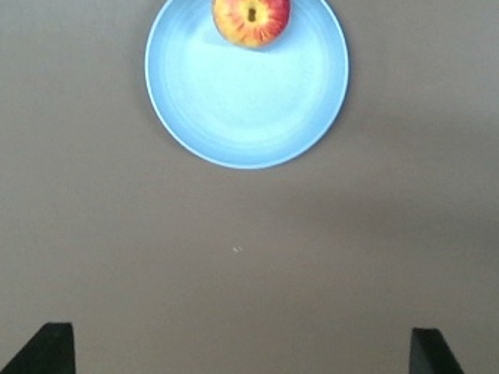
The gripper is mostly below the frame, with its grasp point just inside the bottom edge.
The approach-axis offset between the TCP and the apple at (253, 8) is 365mm.
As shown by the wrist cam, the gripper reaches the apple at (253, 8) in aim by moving up.
